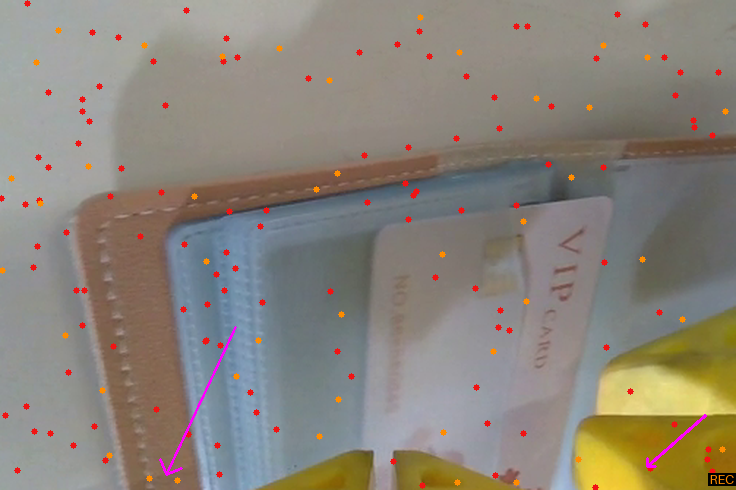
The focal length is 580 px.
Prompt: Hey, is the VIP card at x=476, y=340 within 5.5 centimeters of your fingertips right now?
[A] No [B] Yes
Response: [B] Yes

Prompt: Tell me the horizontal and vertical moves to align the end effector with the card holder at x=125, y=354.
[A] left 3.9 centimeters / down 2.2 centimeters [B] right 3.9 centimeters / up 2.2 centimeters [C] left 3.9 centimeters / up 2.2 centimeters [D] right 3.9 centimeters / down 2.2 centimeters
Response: [C] left 3.9 centimeters / up 2.2 centimeters

